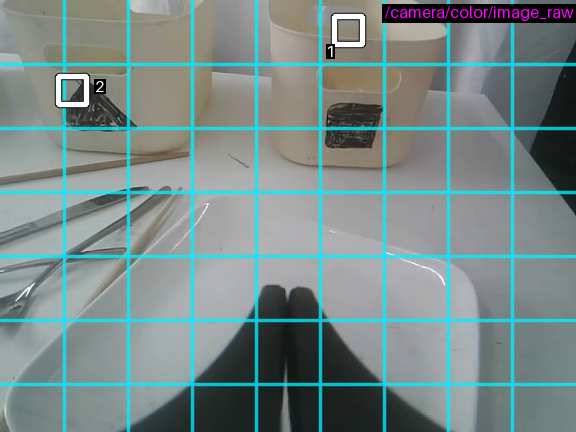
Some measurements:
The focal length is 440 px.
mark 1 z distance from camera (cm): 65
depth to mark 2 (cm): 47
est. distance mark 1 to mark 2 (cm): 39
